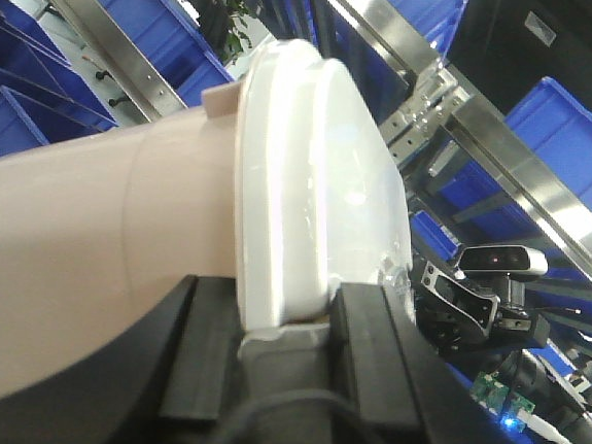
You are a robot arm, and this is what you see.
Which one is deeper in the image, the white bin near (82,240) or the translucent white lid near (310,179)? -> the white bin
Which one is deeper in the image, pixel (70,209) or pixel (208,271)? -> pixel (70,209)
Which one is deeper in the image, pixel (293,325) or pixel (0,322)? -> pixel (0,322)
Which one is deeper in the image, pixel (571,121) or pixel (103,218)? -> pixel (571,121)
What's the distance between the translucent white lid near (310,179) and pixel (571,121)? Roughly is fine. -> 44 inches
Tell me how far into the scene pixel (61,271) sits, measured from the camera. Roughly is fine. -> 6 inches
Calculate the distance from the white bin near (82,240) to pixel (293,325). Roughly is fine. -> 3 inches
